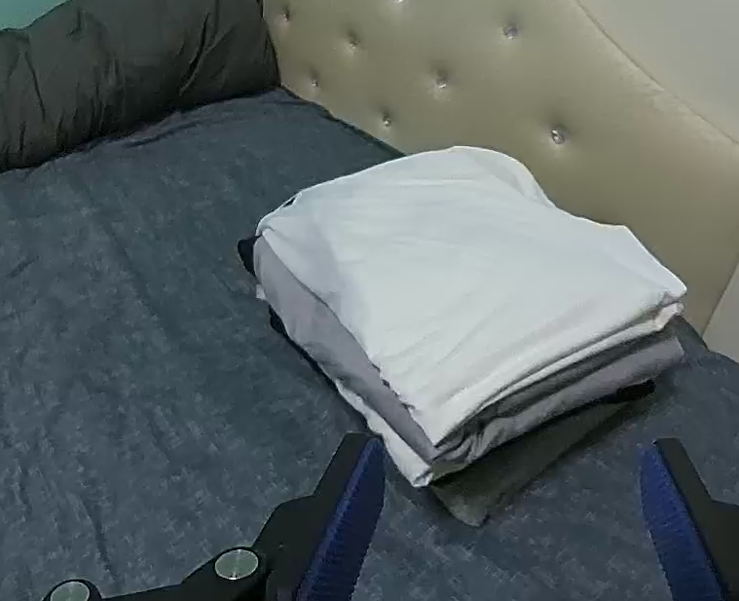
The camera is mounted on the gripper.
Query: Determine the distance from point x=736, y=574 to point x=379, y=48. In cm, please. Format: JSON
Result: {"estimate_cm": 85.6}
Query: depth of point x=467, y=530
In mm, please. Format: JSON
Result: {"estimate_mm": 461}
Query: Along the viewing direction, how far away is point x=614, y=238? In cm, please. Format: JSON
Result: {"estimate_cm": 50.1}
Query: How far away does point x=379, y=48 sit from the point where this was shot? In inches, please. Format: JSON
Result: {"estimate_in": 32.1}
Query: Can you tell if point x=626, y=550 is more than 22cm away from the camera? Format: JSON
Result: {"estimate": true}
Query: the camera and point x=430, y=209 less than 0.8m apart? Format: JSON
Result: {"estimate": true}
